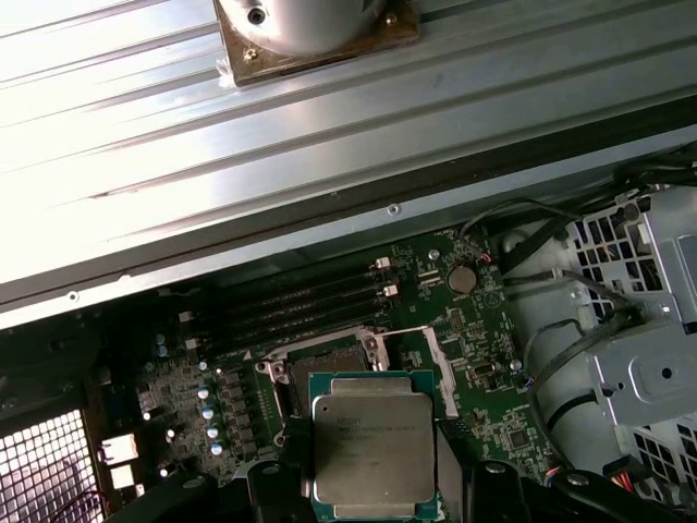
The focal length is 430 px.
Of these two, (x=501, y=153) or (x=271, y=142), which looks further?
(x=271, y=142)

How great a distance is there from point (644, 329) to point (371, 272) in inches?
6.79

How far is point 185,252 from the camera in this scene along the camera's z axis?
179mm

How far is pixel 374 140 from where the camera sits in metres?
0.334

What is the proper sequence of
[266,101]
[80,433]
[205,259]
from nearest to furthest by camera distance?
[205,259] → [80,433] → [266,101]

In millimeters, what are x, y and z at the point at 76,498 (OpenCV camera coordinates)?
(-171, 145, 267)

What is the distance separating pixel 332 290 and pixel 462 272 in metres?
0.097

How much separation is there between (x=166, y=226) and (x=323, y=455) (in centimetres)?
24.7

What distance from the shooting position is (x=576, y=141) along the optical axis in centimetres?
17.9

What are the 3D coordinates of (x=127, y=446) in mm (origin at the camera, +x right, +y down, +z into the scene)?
(-150, 122, 290)

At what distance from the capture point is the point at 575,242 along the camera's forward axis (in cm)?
32.5

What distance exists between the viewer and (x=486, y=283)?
0.322 metres

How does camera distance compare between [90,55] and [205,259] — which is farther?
[90,55]

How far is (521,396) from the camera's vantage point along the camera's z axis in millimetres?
315

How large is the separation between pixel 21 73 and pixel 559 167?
40.8 cm

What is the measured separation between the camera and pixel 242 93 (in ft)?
1.116

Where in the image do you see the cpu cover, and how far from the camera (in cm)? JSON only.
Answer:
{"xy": [374, 449], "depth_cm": 15.1}

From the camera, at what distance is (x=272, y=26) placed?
0.316 meters
